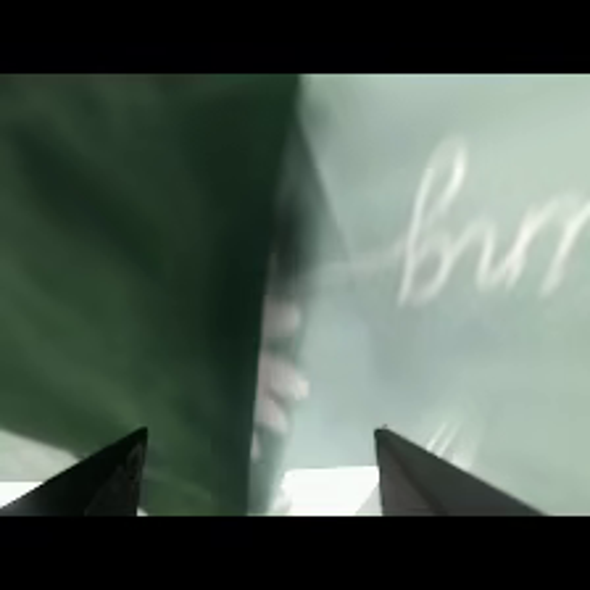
[request] which is nearer, pixel (443, 396) or pixel (435, 90)
[reply] Pixel (435, 90).
[request] Tell me how far it is between pixel (348, 301) and pixel (470, 230).
[reply] 4.4 cm.
[request] Please tell me the depth of pixel (488, 385) as seen from the camera.
[reply] 17.4 cm.
[request] Depth reading at pixel (522, 364)?
[reply] 16.6 cm.
